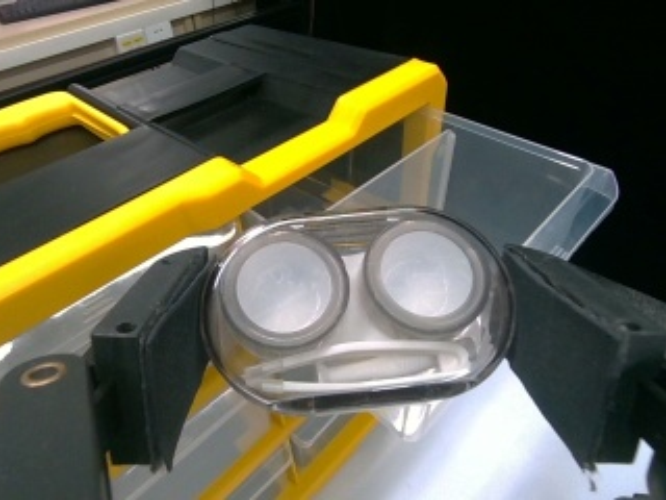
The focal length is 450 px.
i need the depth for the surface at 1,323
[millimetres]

Roughly 122 millimetres.

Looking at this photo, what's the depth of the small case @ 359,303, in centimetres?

Roughly 9.1 centimetres.

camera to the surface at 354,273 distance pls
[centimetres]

Roughly 9.3 centimetres.

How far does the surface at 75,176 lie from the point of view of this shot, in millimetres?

Roughly 166 millimetres.

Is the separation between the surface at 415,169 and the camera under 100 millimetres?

No.

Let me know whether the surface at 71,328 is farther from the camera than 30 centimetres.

No.

